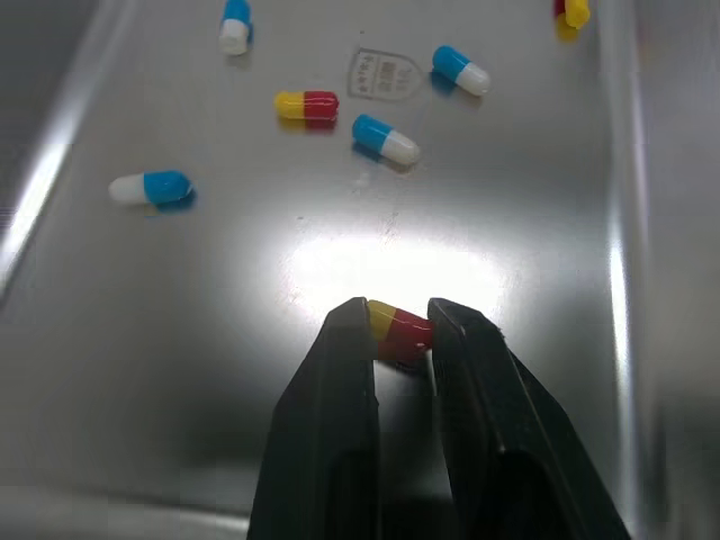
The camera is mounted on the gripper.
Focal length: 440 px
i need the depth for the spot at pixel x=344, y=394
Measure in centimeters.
6.7 cm
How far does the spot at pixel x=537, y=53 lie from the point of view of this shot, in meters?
0.142 m
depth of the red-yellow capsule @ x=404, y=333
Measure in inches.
3.7 in
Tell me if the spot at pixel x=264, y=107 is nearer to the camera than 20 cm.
yes
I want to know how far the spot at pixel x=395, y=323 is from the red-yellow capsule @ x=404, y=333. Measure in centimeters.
0.4 cm
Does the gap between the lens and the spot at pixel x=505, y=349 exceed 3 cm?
yes
